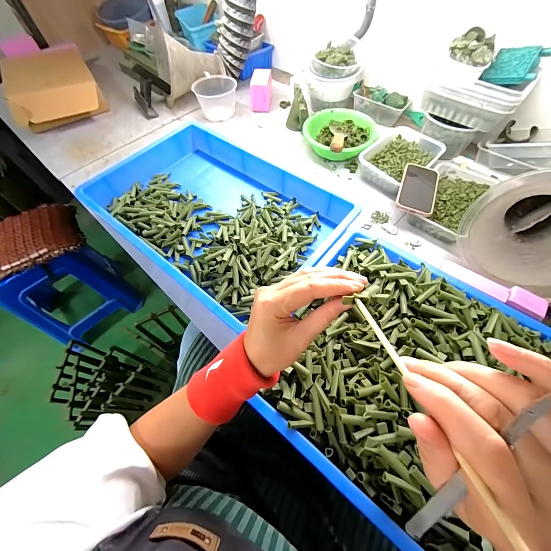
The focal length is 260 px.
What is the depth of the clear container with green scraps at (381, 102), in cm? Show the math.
Edge pixels: (353, 92), (405, 110)
True size parallel to the image plane ≈ 17.4 cm
Apparent size = √((405 − 353)² + (110 − 92)²) = 55 px
Distance from the camera = focal length × true size / apparent size = 260 × 17.4 / 55 = 82.3 cm
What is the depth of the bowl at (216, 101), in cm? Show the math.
Edge pixels: (214, 74), (214, 122)
True size parallel to the image plane ≈ 16.2 cm
Apparent size = 122 − 74 = 48 px
Distance from the camera = focal length × true size / apparent size = 260 × 16.2 / 48 = 87.8 cm
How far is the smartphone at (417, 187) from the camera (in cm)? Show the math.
Edge pixels: (425, 166), (412, 213)
True size parallel to the image plane ≈ 11.2 cm
Apparent size = √((425 − 412)² + (213 − 166)²) = 49 px
Distance from the camera = focal length × true size / apparent size = 260 × 11.2 / 49 = 59.4 cm
